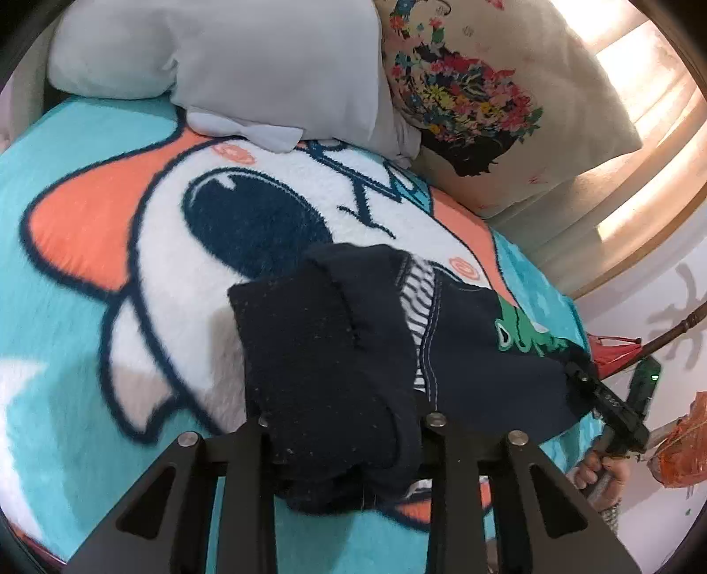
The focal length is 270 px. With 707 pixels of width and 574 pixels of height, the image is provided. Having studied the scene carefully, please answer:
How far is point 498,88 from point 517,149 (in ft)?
0.265

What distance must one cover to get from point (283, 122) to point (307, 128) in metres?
0.025

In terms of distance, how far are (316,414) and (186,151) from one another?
195 mm

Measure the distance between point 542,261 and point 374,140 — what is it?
1.651ft

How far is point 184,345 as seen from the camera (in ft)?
0.332

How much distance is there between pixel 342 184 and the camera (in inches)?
8.83

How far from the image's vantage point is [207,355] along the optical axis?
0.105m

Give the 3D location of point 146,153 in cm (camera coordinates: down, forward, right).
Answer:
(-9.9, 12.9, -14.3)

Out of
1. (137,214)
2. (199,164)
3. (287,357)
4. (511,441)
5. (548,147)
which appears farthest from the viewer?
(548,147)

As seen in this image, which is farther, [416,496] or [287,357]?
[416,496]

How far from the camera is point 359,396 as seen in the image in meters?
0.078

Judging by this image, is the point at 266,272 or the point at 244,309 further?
the point at 266,272

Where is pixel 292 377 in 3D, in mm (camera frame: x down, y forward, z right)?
(26, 82, -18)

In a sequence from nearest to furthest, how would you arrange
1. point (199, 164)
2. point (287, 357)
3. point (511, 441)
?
point (511, 441)
point (287, 357)
point (199, 164)

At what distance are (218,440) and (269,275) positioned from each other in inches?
3.64

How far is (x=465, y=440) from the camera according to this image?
6.6 cm

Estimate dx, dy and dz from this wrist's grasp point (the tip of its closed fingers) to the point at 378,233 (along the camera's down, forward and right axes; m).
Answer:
(-0.086, 0.086, 0.022)

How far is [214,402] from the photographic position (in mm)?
98

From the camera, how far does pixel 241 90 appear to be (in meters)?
0.153

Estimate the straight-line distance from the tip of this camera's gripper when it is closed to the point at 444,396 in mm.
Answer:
64

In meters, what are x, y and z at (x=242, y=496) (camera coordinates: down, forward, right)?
(0.047, 0.047, -0.025)

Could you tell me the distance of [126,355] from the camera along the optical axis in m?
0.083

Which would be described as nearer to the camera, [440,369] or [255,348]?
[255,348]

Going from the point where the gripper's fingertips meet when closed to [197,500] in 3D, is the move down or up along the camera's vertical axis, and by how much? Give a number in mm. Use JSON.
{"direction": "down", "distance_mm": 20}

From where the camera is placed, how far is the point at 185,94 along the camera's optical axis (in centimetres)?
14.6

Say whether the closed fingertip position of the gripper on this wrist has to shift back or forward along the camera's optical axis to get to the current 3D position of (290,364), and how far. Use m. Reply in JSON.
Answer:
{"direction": "back", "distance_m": 0.046}
